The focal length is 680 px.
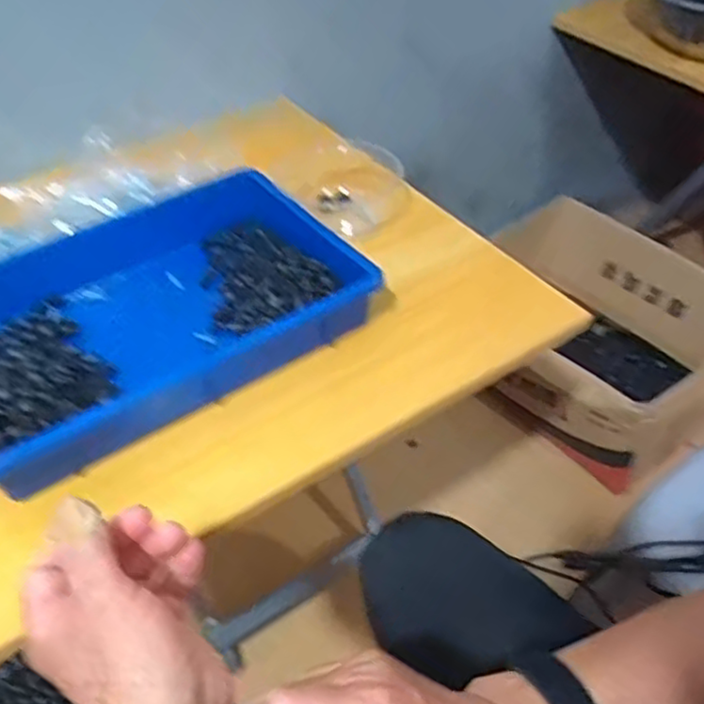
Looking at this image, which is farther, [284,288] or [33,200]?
[33,200]

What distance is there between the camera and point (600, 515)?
1096mm

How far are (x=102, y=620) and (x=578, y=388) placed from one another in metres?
0.869

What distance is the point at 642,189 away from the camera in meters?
1.624

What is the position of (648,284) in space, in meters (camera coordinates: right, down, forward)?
(0.544, -0.119, 1.242)

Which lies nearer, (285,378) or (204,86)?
(285,378)

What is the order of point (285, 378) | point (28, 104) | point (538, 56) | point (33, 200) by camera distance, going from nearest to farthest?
point (285, 378)
point (33, 200)
point (28, 104)
point (538, 56)

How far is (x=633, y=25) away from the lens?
113.5 centimetres

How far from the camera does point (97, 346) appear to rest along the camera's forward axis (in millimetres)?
659

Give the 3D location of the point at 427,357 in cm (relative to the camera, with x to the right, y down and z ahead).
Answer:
(7.5, 0.8, 66.8)

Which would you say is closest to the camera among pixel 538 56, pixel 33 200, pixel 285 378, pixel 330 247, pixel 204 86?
pixel 285 378

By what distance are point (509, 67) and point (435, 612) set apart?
1.334 meters

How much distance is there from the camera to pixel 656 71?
1132 millimetres

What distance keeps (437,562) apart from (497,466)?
0.671 meters

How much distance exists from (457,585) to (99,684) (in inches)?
11.82

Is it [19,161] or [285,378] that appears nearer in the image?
[285,378]

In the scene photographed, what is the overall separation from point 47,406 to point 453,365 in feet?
1.169

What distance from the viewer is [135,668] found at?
28.0 cm

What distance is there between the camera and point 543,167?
164.3 centimetres

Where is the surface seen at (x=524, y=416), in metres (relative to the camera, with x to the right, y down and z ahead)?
(0.318, 0.122, 1.231)

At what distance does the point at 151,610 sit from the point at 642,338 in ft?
3.827

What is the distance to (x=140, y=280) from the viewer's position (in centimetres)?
73.5

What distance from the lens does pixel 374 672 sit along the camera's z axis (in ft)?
0.925
